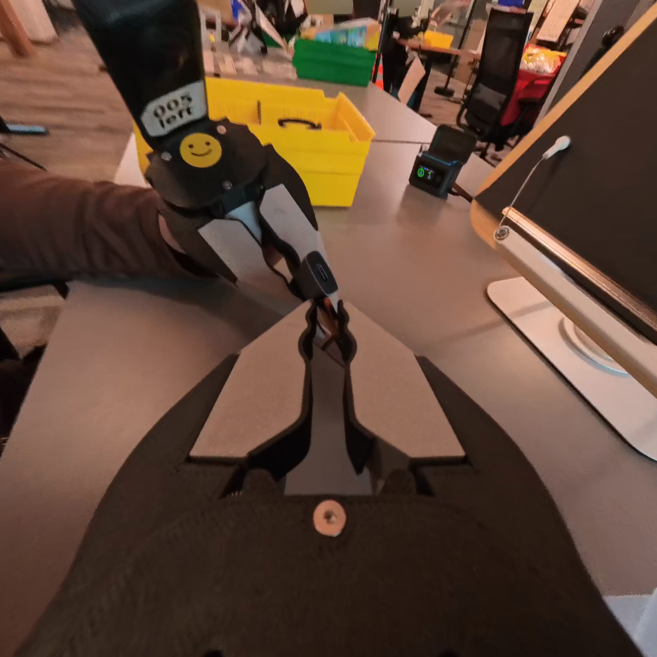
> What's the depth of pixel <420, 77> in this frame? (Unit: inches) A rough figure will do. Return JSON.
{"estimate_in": 132}
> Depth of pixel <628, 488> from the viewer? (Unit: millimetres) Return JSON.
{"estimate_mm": 213}
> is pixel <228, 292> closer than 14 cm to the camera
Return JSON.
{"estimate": false}
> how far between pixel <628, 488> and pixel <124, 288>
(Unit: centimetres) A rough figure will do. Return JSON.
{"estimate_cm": 47}
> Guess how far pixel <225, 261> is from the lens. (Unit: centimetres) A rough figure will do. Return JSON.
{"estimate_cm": 17}
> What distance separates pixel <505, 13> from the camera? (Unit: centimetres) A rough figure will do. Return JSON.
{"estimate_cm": 176}
